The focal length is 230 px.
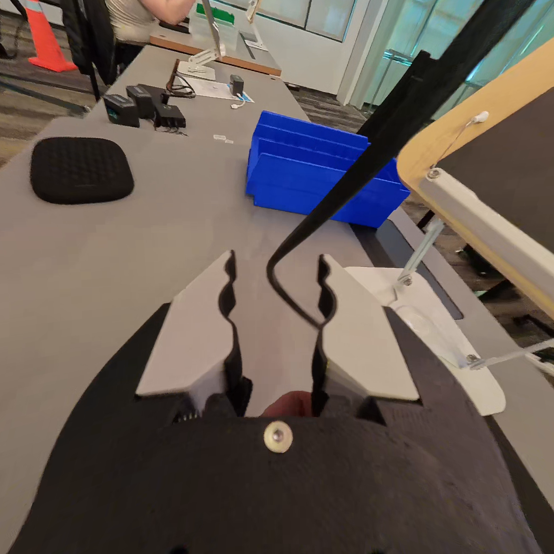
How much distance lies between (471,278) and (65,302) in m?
2.27

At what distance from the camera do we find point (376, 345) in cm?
7.5

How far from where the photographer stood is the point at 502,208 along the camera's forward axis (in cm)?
20.4

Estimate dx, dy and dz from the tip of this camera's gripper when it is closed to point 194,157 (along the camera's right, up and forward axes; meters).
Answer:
(-0.178, 0.244, 0.351)

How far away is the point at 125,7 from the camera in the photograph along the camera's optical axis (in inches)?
56.44

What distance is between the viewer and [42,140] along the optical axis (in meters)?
0.39

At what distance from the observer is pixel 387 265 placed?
0.42 meters

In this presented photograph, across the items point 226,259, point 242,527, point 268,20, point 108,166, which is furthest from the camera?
point 268,20

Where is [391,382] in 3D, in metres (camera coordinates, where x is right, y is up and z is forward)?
(0.032, -0.029, 0.065)

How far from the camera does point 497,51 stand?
420.6cm

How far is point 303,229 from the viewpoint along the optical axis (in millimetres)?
116

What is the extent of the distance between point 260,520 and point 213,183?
0.49m

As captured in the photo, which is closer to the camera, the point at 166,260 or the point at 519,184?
the point at 519,184

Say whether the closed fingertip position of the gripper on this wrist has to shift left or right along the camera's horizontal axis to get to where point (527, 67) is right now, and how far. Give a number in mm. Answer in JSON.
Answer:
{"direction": "right", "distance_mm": 262}

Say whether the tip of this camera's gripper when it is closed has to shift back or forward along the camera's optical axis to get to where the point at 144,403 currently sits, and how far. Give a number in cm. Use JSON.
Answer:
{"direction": "back", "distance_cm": 9.3}

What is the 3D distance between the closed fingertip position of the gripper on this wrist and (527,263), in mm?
191

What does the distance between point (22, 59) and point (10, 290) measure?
3887 mm

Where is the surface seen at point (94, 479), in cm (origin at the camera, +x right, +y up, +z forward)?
(-3.6, -4.0, 4.6)

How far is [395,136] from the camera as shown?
0.07m

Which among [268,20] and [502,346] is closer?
[502,346]

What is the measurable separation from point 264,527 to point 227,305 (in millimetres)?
72

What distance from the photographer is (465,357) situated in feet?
1.03

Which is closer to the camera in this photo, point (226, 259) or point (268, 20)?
point (226, 259)

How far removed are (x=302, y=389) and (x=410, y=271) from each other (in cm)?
24.2

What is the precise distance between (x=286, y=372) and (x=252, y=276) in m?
0.14

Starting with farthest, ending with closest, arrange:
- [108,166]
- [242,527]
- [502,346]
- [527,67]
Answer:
[108,166] → [502,346] → [527,67] → [242,527]

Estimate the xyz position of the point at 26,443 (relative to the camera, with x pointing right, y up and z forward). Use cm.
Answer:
(-18.9, -12.6, 17.5)
